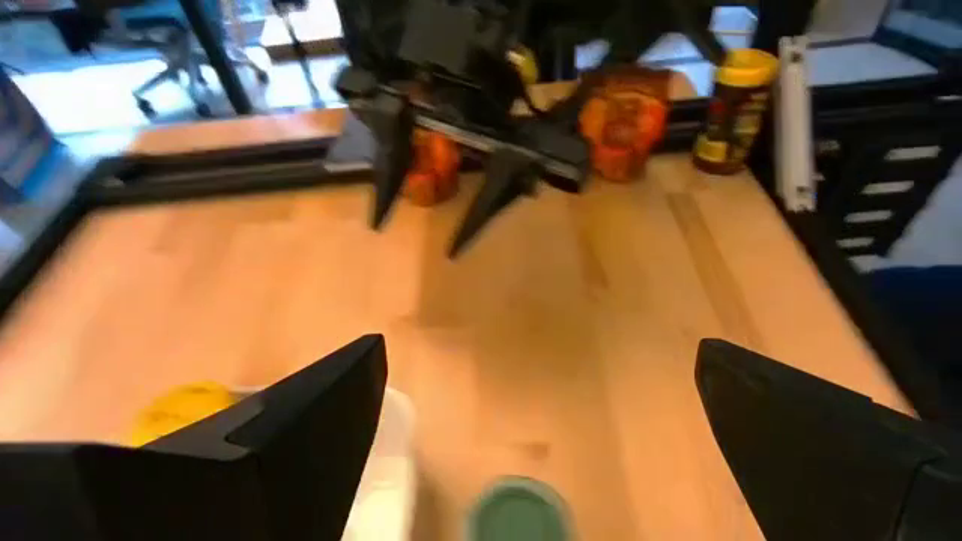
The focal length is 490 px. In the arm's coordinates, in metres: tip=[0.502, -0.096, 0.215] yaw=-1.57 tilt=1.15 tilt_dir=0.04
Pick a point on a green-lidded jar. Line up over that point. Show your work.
Green-lidded jar: pixel (519, 508)
Where the gripper would land: (540, 518)
Error right in the picture ≈ -0.008 m
Error up in the picture ≈ 0.004 m
Picture right, in the arm's axes = (cos(yaw), sin(yaw)) = (cos(-1.57), sin(-1.57)) = (0.001, -1.000)
Picture up, in the arm's axes = (-sin(yaw), cos(yaw)) = (1.000, 0.001)
Move = error right · picture right + error up · picture up = -0.008 · (0.001, -1.000) + 0.004 · (1.000, 0.001) = (0.004, 0.008) m
Target = tip + move = (0.502, -0.096) + (0.004, 0.008) = (0.506, -0.088) m
Distance to move = √(0.004² + 0.008²) = 0.009 m
Lined up before the move (within 0.02 m)? 0.009 < 0.02, so yes
